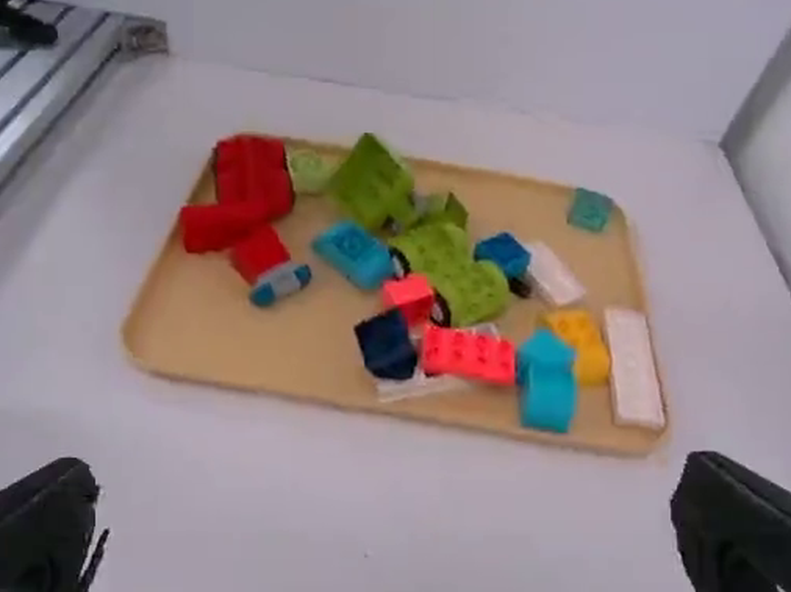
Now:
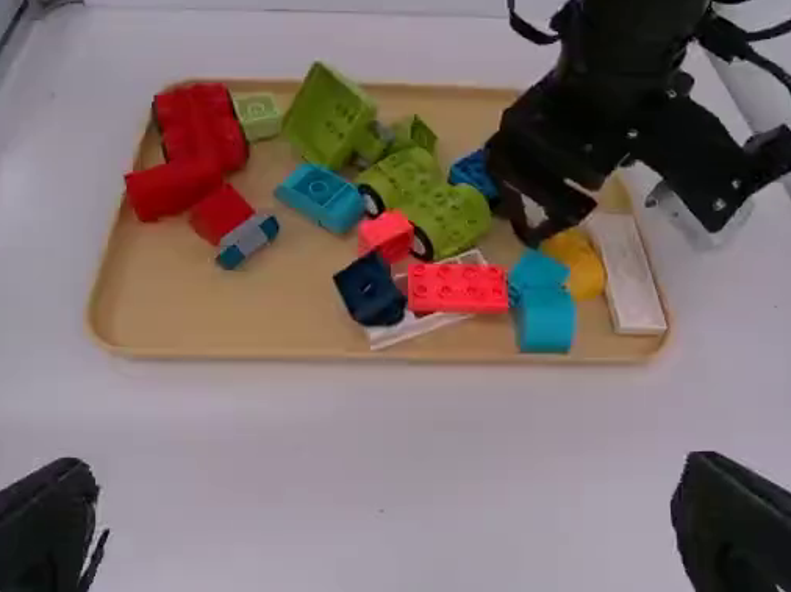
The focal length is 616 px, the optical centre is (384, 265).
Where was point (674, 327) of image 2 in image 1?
[673, 423]
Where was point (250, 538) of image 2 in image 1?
[239, 561]
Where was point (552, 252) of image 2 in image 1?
[562, 335]
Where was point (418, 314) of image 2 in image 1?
[428, 375]
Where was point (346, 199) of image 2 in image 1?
[375, 258]
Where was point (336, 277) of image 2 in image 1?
[357, 328]
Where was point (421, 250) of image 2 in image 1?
[439, 316]
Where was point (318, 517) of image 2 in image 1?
[305, 552]
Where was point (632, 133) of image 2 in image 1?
moved
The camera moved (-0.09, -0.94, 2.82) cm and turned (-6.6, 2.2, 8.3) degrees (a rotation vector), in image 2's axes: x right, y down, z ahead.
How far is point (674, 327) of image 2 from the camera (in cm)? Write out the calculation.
Match in image 1: (673, 423)
Lens distortion: small
Corrected for the turn = (673, 423) rotated by (6.6, -2.2, -8.3) degrees = (654, 308)
Shift in x = 654 - 674 = -20 px
Pixels from centre = 654 - 384 = 270 px
Depth = (focal length * move right - pixels from centre * move ahead) / shift = (616 * (-0.09) - 270 * 2.82) / (-20) = (-55.44 - 761.4) / (-20) = -816.84 / (-20) = 40.8 cm
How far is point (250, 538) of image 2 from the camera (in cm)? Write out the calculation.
Match in image 1: (239, 561)
Lens distortion: small
Corrected for the turn = (239, 561) rotated by (6.6, -2.2, -8.3) degrees = (259, 499)
Shift in y = 499 - 538 = -39 px
Pixels from centre = 499 - 265 = 234 px
Depth = (focal length * move down - pixels from centre * move ahead) / shift = (616 * (-0.94) - 234 * 2.82) / (-39) = (-579.04 - 659.88) / (-39) = -1238.92 / (-39) = 31.8 cm
